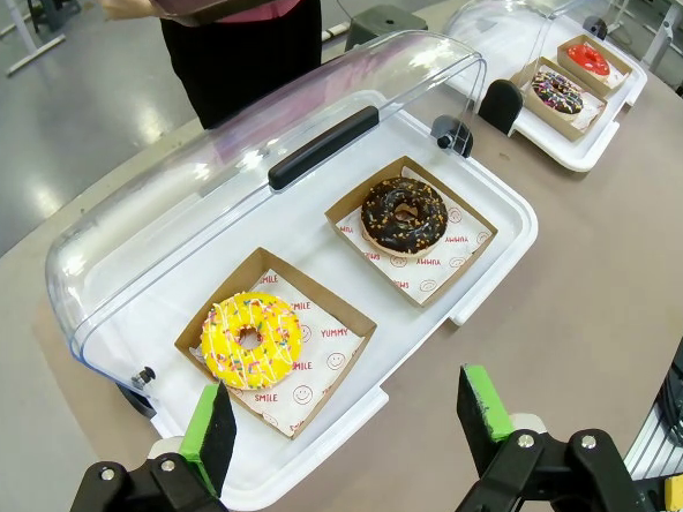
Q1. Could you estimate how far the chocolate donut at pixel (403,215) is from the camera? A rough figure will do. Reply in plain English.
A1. Depth: 438 mm.

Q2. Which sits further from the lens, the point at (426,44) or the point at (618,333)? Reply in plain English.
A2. The point at (618,333) is further.

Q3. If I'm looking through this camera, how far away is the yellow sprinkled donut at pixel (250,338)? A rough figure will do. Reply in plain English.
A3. Estimated at 376 mm.

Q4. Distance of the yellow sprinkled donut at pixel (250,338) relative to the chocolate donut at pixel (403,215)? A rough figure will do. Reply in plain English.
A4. It comes to 201 mm.

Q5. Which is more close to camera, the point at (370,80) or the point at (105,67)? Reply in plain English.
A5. It looks like the point at (370,80) is nearer.

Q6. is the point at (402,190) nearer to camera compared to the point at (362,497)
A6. No

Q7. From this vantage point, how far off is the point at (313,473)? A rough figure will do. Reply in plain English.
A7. Its depth is about 344 mm.

